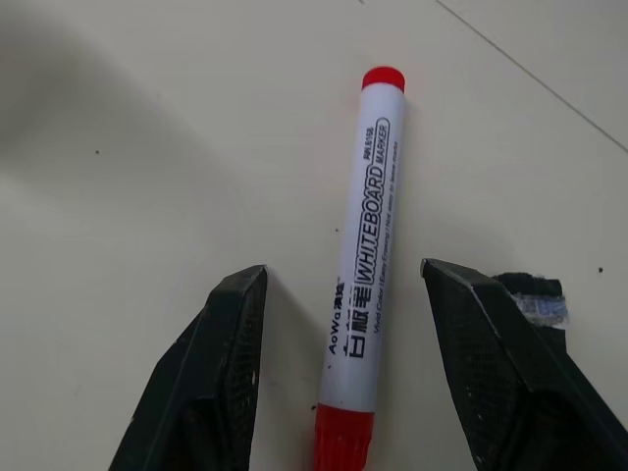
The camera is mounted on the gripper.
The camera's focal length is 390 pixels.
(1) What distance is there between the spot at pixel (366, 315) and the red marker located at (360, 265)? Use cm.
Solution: 1.3
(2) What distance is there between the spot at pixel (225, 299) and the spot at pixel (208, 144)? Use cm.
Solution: 6.5
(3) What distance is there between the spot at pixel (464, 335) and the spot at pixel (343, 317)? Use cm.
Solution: 3.0
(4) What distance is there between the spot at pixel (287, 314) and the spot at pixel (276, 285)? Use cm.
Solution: 0.9
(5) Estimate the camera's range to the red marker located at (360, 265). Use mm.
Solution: 102
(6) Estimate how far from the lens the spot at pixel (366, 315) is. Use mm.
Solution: 99
